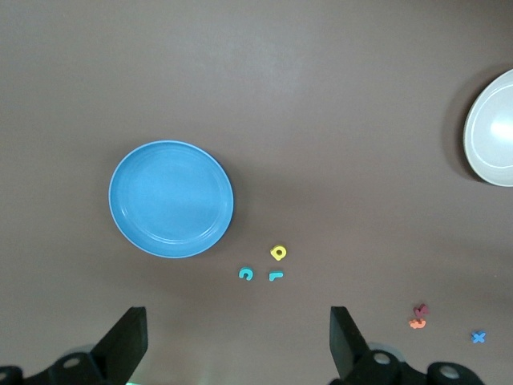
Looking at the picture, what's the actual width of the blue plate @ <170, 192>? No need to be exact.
20 centimetres
